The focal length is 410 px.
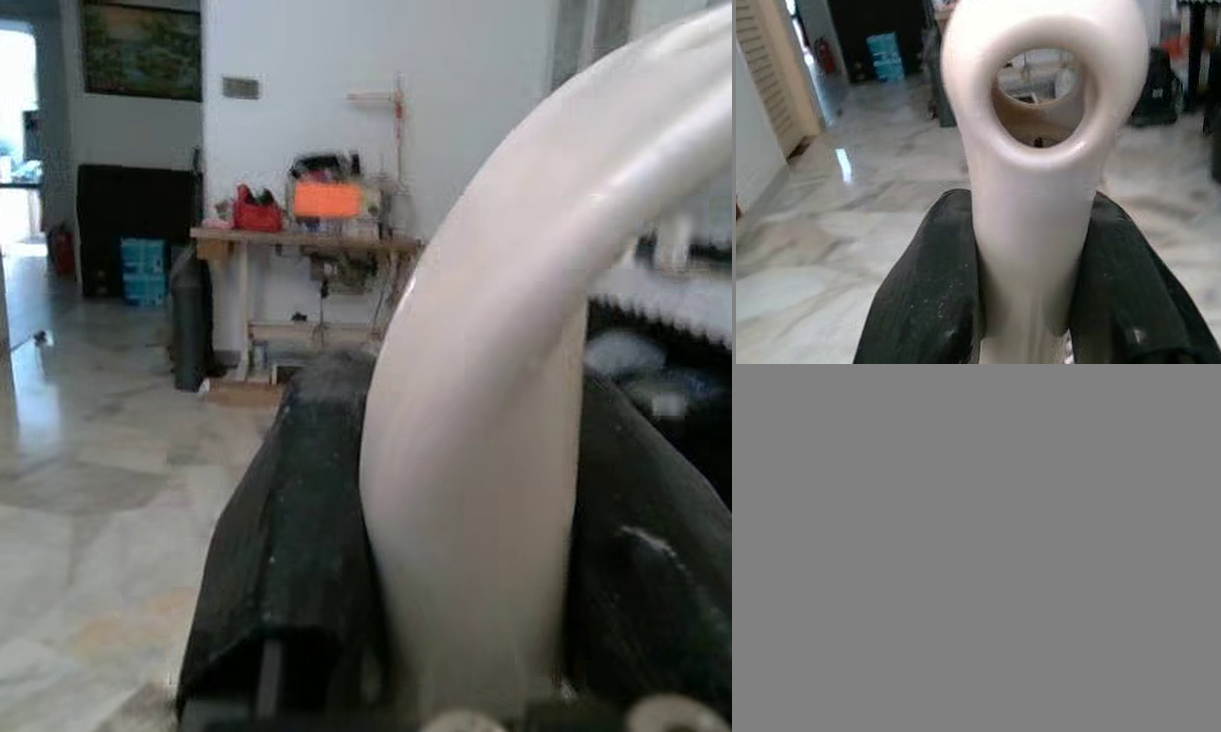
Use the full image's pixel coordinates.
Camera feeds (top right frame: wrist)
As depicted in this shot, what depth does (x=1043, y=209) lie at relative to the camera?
0.204 ft

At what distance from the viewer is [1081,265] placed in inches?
2.92

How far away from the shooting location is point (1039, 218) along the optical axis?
63 millimetres

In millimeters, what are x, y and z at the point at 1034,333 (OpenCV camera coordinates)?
(11, 30, 80)

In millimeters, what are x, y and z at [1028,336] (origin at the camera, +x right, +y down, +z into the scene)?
(10, 30, 80)

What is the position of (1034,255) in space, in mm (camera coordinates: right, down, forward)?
(9, 12, 67)

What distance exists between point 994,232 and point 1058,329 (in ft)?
0.10

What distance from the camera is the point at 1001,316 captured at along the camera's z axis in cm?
7.6

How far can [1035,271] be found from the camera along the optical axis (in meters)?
0.07

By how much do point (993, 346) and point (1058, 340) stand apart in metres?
0.01

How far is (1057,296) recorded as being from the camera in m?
0.07

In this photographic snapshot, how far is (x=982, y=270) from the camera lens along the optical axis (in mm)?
72

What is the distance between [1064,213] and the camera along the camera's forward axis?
6.4 cm

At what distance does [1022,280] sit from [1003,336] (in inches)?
0.65

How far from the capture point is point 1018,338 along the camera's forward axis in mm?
80
